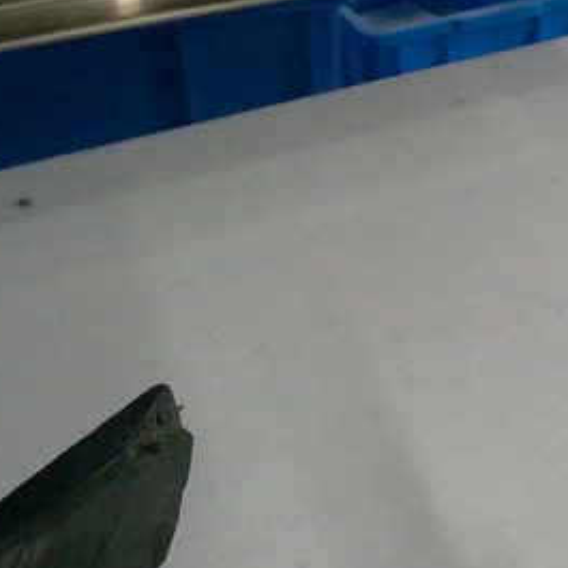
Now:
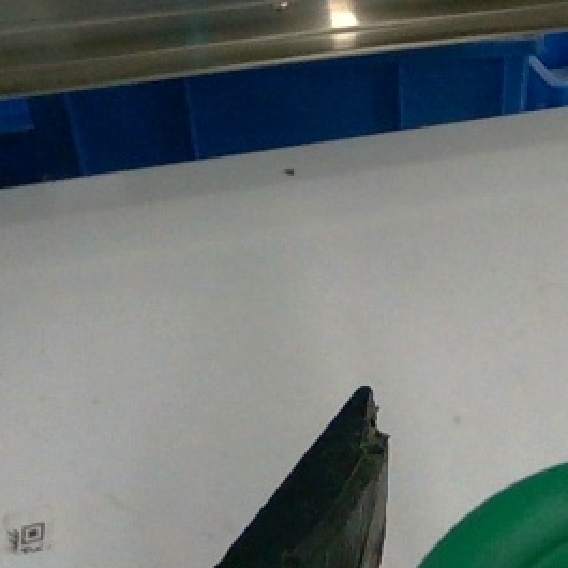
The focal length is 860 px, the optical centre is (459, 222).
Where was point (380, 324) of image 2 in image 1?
hidden
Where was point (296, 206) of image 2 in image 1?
[37, 255]
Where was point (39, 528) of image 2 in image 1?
out of view
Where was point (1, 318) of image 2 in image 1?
out of view
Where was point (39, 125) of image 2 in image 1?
out of view
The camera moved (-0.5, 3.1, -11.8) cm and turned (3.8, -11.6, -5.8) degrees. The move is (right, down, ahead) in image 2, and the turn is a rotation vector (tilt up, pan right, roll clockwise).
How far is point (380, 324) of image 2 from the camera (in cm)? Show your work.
In image 1: hidden, so can't triangulate
Depth by eye ≈ 41.1 cm
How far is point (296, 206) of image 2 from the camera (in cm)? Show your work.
In image 1: (37, 255)
Lens distortion: small
Corrected for the turn = (37, 255) rotated by (-3.8, 11.6, 5.8) degrees = (231, 276)
Shift in y = 276 - 206 = 70 px
Pixels from centre = 276 - 222 = 54 px
Depth = (focal length · move down - pixels from centre · move ahead) / shift = (860 · 3.1 - 54 · (-11.8)) / 70 = (2666 - (-637.2)) / 70 = 3303.2 / 70 = 47.2 cm
